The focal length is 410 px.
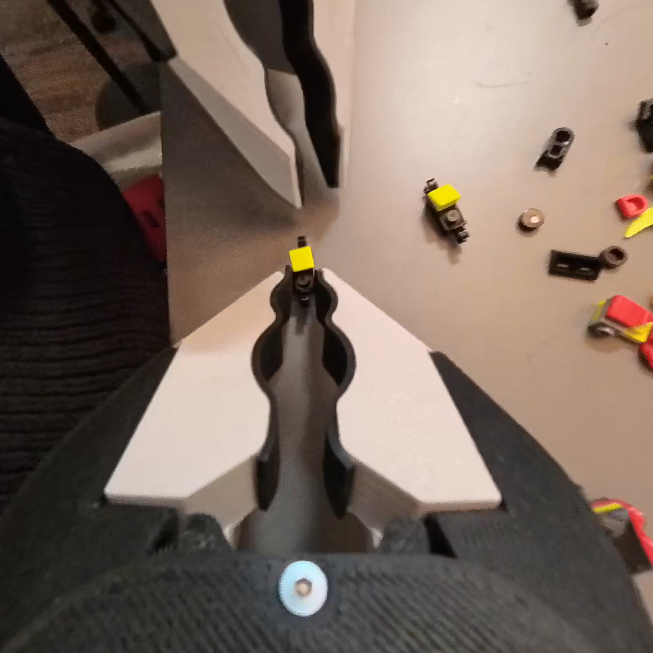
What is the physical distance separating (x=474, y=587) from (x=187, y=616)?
0.035 metres

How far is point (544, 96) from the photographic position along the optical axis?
6.38 inches

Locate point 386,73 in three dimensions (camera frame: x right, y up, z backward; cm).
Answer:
(2.6, 10.9, -17.0)

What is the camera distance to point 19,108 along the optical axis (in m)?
0.267

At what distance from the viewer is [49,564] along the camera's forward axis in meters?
0.055

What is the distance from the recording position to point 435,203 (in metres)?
0.149

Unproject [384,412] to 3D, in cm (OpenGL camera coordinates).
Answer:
(1.1, -1.6, -8.0)

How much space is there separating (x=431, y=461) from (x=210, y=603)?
0.132ft

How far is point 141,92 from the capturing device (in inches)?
37.82

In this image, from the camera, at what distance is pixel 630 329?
142 millimetres

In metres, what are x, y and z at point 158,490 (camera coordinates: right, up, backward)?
(-0.027, -0.026, -0.065)

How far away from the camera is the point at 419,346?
0.097m

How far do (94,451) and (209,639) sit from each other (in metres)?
0.038

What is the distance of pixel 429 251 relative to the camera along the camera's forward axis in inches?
6.19

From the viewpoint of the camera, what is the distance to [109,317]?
14.8 cm
